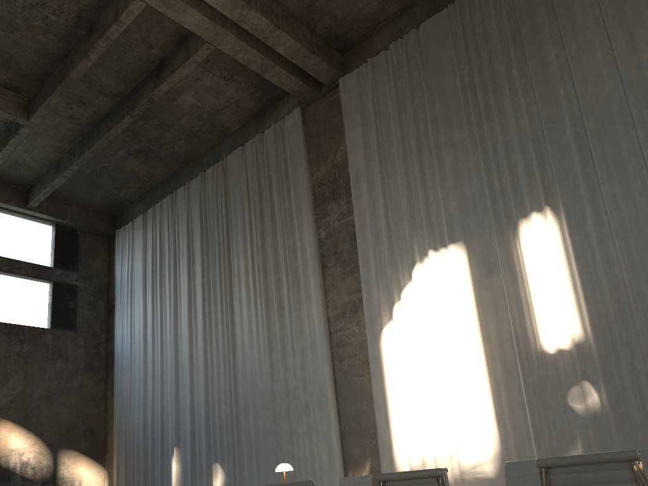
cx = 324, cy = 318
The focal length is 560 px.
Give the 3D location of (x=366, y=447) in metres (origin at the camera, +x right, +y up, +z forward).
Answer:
(0.73, -2.23, 9.59)

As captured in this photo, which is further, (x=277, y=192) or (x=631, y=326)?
(x=277, y=192)

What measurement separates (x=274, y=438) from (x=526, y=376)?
5089 millimetres

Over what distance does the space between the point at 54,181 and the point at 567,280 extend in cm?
1236

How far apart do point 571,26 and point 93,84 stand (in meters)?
9.15

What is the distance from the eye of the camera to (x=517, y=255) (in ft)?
26.7

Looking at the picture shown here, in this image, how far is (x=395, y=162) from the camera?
994 cm

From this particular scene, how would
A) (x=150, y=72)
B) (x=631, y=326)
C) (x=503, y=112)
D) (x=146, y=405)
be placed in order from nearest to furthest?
1. (x=631, y=326)
2. (x=503, y=112)
3. (x=150, y=72)
4. (x=146, y=405)

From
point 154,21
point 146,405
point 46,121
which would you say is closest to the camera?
point 154,21

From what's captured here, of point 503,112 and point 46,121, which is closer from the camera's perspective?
point 503,112

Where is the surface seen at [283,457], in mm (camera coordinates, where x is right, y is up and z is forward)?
(-781, -2672, 10642)

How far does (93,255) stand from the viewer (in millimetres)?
16608

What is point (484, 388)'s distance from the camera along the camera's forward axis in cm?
814

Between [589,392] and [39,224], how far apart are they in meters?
41.6

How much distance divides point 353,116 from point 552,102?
12.8ft

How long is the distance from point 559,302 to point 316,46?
6852 mm

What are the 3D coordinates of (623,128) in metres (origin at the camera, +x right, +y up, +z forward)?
(3.97, 2.52, 7.39)

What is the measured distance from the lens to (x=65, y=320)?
1547cm

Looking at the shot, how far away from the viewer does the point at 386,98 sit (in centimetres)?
1028

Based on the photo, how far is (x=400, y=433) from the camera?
29.7ft

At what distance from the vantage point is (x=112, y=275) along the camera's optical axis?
16.7 metres

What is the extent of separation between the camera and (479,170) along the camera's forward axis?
8.77m

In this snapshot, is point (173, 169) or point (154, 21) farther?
point (173, 169)
